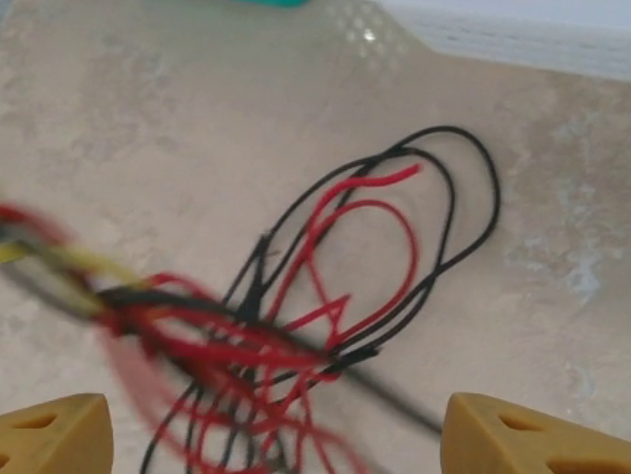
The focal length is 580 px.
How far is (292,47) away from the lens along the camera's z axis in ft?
1.204

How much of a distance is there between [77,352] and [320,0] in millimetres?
275

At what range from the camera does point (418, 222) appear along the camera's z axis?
0.980 feet

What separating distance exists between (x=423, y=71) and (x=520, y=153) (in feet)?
0.244

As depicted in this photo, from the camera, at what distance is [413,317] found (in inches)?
11.21

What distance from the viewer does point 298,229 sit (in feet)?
1.064

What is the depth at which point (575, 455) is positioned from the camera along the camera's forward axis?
0.075 meters

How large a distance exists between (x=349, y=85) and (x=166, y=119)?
133mm

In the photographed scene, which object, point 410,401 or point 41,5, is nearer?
point 410,401

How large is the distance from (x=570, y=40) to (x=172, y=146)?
24.6cm

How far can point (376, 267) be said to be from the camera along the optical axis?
0.300 metres

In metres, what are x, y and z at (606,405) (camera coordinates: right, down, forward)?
(0.117, 0.068, 0.244)

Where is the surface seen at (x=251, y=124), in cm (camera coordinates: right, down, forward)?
(-4.1, -7.1, 36.1)

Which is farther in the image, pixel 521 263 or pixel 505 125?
pixel 505 125

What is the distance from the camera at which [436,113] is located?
31.4 cm

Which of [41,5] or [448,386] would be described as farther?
[41,5]

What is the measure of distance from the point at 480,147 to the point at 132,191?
224mm

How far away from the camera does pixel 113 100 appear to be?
42.0cm

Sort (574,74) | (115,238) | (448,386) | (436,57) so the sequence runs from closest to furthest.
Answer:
(448,386), (574,74), (436,57), (115,238)

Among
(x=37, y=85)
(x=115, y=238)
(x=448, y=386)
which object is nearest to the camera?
(x=448, y=386)

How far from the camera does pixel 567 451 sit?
76 mm

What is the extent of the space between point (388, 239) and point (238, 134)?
0.408ft

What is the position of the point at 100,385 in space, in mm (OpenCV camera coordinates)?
(-130, 89, 344)
